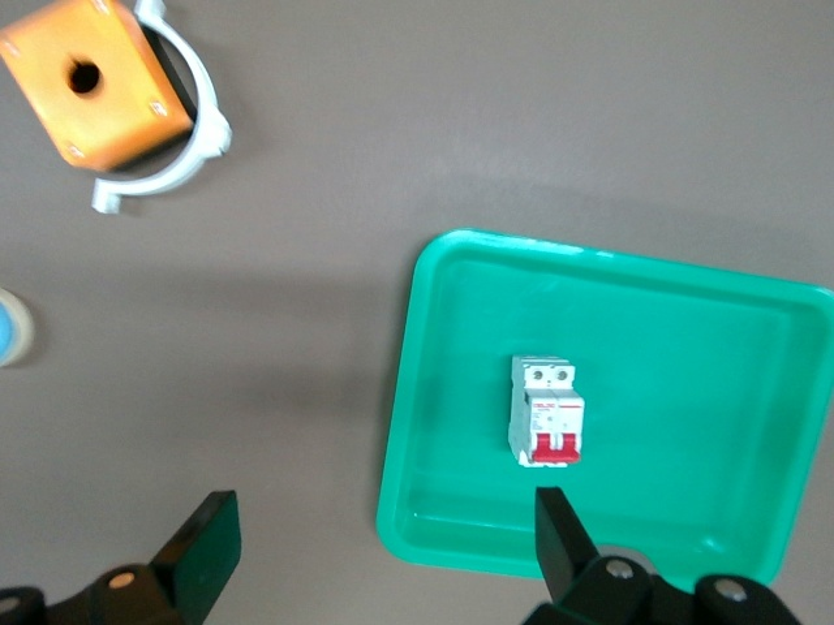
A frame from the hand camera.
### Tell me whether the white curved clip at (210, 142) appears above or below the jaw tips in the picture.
The white curved clip at (210, 142) appears above the jaw tips in the picture.

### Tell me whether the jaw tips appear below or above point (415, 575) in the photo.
The jaw tips appear above point (415, 575) in the photo.

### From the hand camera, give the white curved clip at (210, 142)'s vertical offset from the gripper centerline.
Target offset 6.2 inches up.

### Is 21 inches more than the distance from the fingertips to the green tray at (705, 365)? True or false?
True.

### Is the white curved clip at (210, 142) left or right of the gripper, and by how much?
Looks like 5.3 inches to the left.

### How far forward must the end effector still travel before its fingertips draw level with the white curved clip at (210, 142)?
Roughly 8.1 inches ahead of the tips.

